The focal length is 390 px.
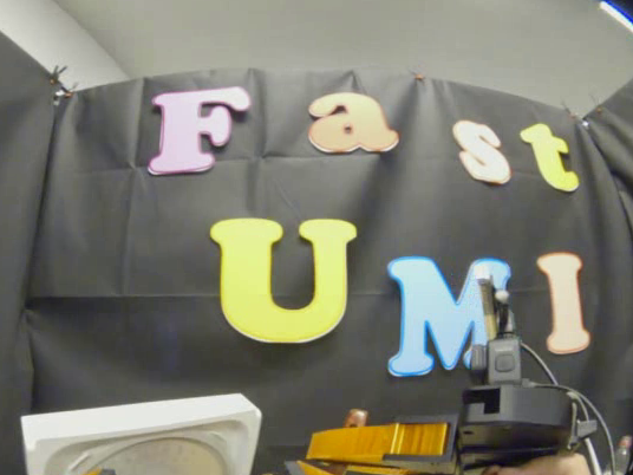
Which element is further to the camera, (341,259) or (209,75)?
(209,75)

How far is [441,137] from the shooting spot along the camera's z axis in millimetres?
1125

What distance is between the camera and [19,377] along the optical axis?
65.8 centimetres

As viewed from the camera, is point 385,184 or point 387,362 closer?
point 387,362

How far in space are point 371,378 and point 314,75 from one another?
1.051 meters

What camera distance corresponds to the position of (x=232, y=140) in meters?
1.064

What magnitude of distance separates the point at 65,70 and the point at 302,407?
1.585m

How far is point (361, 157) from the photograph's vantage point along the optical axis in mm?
1075

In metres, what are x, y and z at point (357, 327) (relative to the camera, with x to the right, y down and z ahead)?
(0.107, 0.244, 0.905)

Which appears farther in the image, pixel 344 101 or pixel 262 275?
pixel 344 101

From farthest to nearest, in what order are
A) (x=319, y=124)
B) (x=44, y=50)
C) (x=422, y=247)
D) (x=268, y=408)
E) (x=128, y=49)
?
(x=128, y=49), (x=44, y=50), (x=319, y=124), (x=422, y=247), (x=268, y=408)

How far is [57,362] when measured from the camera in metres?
0.731

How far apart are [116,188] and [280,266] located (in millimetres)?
525

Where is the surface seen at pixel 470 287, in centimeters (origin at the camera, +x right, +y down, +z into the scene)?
(43.3, 13.0, 97.7)

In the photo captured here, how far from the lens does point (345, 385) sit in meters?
0.852

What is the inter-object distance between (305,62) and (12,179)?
2303 mm

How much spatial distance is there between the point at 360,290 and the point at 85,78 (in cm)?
213.1

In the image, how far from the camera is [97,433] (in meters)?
0.212

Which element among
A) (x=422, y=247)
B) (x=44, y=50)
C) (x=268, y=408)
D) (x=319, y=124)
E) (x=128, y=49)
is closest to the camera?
(x=268, y=408)

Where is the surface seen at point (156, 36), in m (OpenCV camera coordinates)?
(-0.931, -1.683, 2.157)

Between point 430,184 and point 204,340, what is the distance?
0.791 meters

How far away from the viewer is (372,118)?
1.124 meters

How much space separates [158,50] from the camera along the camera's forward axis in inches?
90.50
